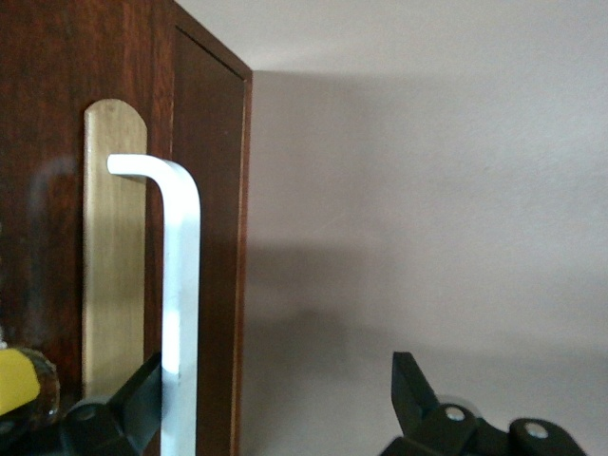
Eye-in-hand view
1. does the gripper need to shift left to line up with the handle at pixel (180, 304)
Yes.
